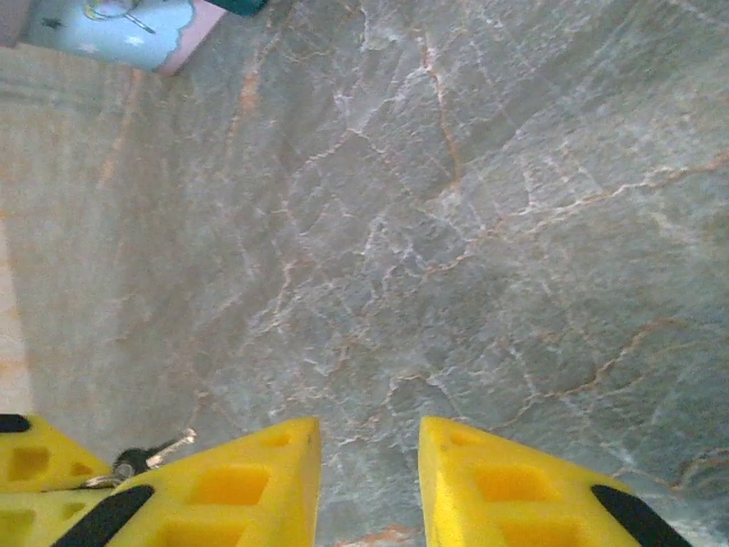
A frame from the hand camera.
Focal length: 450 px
**Range to the spot at pixel 444,190 (millimetres)? A rough figure will do. Spell it out.**
one hundred eighteen millimetres

**Estimate depth: the spot at pixel 205,195. Give it in millimetres. A rough figure will do. Spell it out.**
two hundred three millimetres

**Which one is deeper in the image, the spot at pixel 437,423 or the spot at pixel 169,201?**
the spot at pixel 169,201

**How far is the spot at pixel 345,87 from me, looking through this camera (millimetres)? A rough figure will do. Spell it out.**
one hundred thirty-eight millimetres

